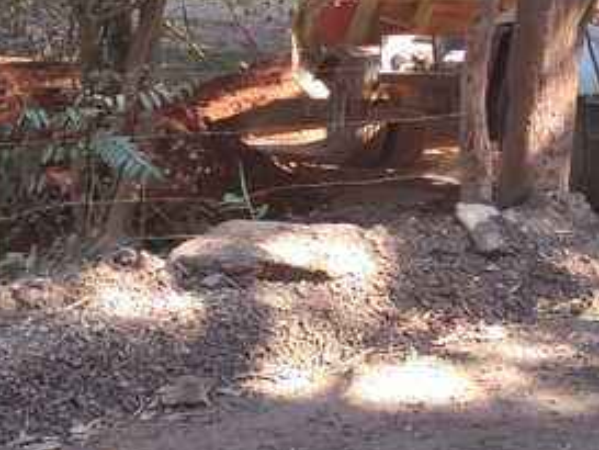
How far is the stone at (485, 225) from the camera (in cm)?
554.7
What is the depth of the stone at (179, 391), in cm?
441.0
